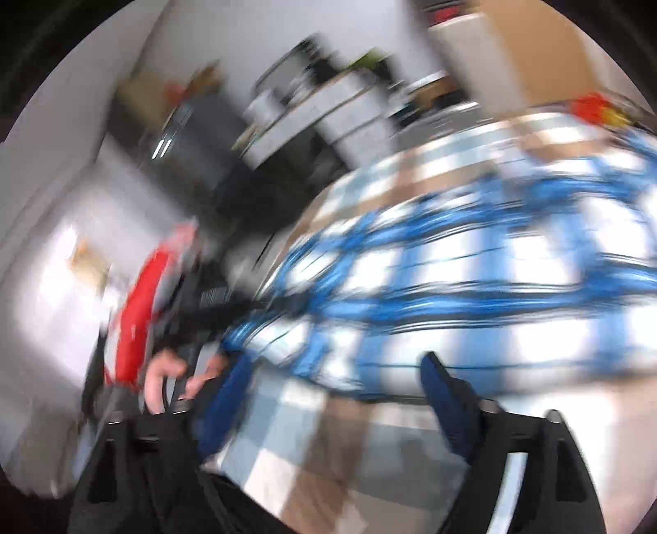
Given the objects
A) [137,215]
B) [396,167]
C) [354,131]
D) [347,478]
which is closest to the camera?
[347,478]

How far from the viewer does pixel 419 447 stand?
149mm

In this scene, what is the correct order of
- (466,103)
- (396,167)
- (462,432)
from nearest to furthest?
(462,432)
(396,167)
(466,103)

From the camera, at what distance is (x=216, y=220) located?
2317 millimetres

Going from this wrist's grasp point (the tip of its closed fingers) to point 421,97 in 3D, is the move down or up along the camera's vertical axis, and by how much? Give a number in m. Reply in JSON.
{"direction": "up", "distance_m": 0.921}

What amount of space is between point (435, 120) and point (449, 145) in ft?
2.337

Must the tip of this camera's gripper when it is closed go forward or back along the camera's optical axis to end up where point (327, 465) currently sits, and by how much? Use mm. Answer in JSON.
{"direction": "forward", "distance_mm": 47}

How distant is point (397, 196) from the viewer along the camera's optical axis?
1.276ft

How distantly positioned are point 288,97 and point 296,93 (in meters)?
0.082

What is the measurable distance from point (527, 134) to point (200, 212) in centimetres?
269.6

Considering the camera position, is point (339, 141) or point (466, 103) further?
point (339, 141)

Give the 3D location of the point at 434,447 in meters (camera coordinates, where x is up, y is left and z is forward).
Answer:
(-0.114, -0.067, 0.143)

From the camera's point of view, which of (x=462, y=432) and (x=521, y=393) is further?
(x=521, y=393)

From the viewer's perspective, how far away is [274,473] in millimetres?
195

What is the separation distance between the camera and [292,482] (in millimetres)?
178

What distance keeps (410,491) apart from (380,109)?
58.72 inches

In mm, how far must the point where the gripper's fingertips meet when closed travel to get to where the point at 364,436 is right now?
103

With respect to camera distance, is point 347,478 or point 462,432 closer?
point 462,432

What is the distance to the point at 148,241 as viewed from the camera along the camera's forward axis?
2.483 m

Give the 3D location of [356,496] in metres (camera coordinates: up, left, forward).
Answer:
(-0.161, -0.014, 0.144)

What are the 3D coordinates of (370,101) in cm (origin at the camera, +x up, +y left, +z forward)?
(98.5, -17.4, 110.9)

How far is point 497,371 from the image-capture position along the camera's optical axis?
0.134m

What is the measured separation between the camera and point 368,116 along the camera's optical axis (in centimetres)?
117.8

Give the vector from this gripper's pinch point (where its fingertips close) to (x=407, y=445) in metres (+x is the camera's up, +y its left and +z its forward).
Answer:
(-0.081, -0.050, 0.026)

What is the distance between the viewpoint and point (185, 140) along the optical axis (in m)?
1.619

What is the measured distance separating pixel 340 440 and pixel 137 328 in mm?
265

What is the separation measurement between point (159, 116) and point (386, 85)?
6.452 ft
